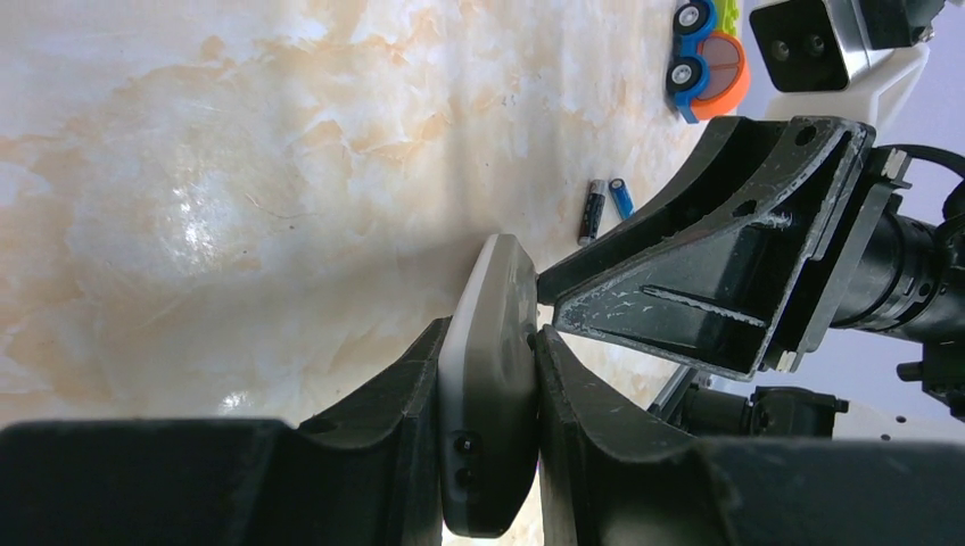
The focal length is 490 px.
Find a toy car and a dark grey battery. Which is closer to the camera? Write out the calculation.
Toy car: pixel (708, 73), depth ≈ 39.4 cm
Dark grey battery: pixel (594, 196), depth ≈ 30.1 cm
Compare the depths: 30.1 < 39.4
Answer: dark grey battery
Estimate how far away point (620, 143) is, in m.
0.34
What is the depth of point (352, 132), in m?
0.16
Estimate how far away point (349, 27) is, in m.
0.15
